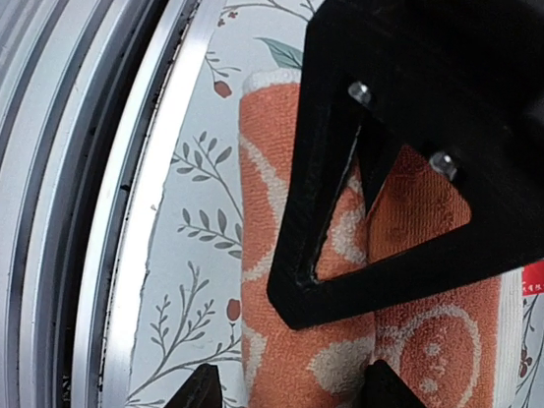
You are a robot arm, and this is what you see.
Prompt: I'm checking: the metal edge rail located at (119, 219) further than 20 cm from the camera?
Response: no

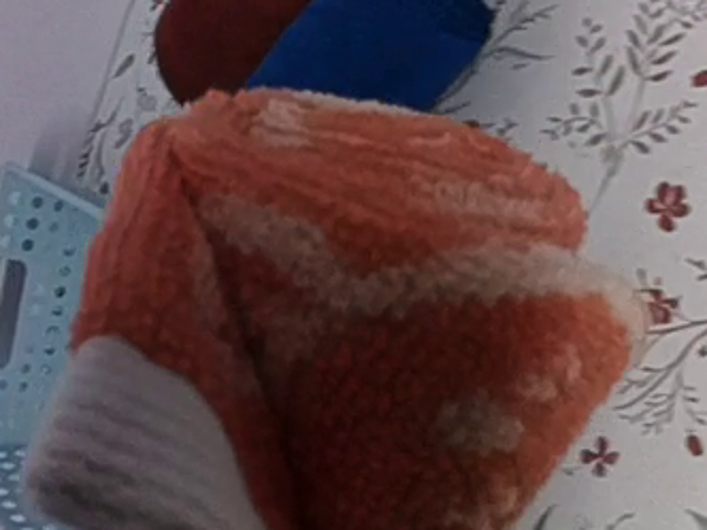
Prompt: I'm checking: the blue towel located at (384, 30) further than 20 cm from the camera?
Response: yes

